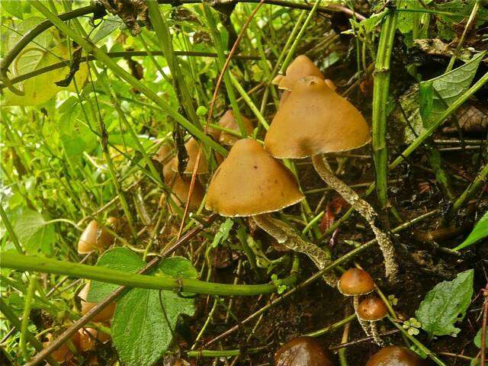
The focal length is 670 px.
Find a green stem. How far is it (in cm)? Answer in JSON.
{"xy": [381, 106], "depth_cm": 30.6}
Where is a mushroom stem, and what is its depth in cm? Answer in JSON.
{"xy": [361, 210], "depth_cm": 32.1}
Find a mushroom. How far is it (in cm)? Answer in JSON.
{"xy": [324, 136], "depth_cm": 29.2}
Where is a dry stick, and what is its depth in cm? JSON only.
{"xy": [321, 274], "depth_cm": 34.1}
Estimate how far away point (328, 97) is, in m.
0.299
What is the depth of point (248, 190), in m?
0.301
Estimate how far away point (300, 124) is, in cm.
29.6
